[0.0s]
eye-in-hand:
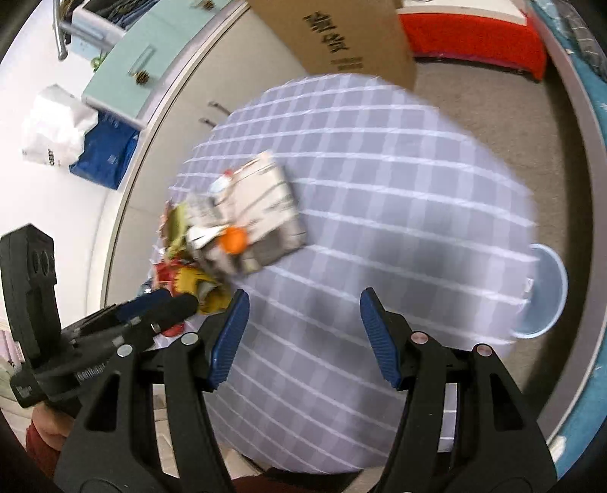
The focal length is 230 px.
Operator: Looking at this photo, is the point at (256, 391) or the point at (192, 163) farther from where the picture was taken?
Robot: The point at (192, 163)
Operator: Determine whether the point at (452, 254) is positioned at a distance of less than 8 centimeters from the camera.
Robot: No
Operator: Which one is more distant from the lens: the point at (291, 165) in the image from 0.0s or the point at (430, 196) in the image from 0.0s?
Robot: The point at (291, 165) in the image from 0.0s
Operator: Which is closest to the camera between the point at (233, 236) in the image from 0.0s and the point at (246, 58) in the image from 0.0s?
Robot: The point at (233, 236) in the image from 0.0s
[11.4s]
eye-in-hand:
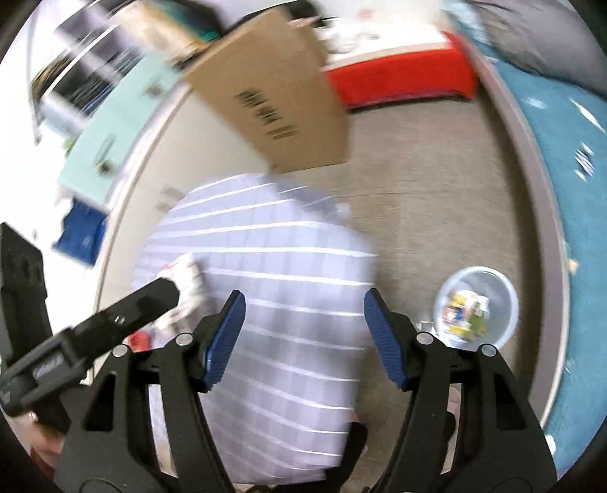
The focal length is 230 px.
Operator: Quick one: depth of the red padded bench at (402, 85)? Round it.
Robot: 101 centimeters
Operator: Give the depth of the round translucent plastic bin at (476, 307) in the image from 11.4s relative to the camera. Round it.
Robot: 61 centimeters
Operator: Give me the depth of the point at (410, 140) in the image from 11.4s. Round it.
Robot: 107 centimeters
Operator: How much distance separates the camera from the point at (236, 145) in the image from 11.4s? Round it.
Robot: 114 centimeters
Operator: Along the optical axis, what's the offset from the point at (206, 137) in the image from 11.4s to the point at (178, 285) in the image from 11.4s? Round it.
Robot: -64 centimeters
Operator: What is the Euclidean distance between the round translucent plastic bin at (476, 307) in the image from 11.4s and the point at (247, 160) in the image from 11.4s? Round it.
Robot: 127 centimeters
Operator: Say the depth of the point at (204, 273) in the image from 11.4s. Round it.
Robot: 35 centimeters
